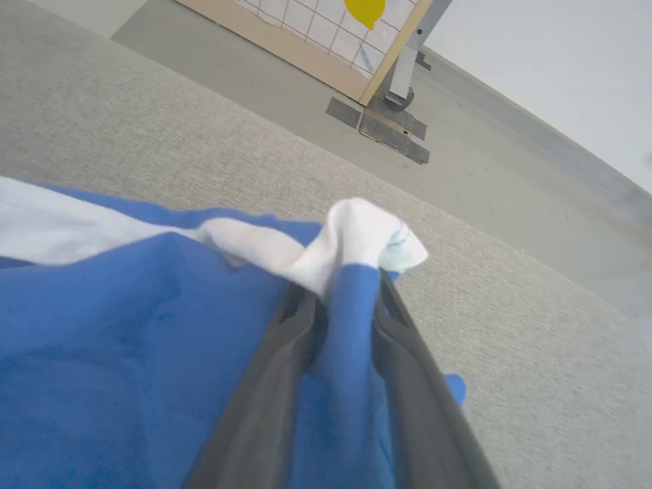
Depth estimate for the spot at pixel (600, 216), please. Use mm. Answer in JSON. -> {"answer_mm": 866}
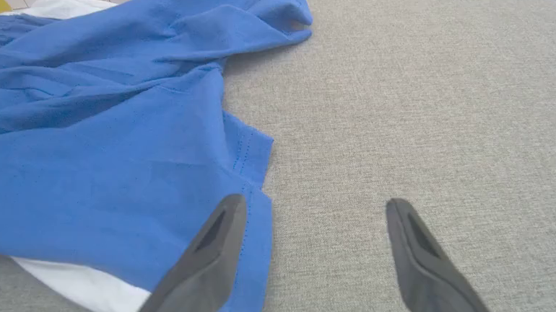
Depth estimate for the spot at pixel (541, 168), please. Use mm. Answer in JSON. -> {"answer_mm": 200}
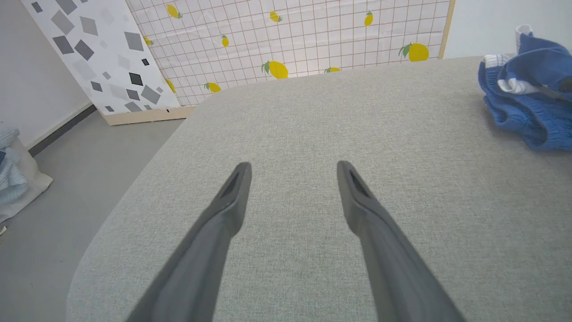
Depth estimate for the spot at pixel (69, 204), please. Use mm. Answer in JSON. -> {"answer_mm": 915}
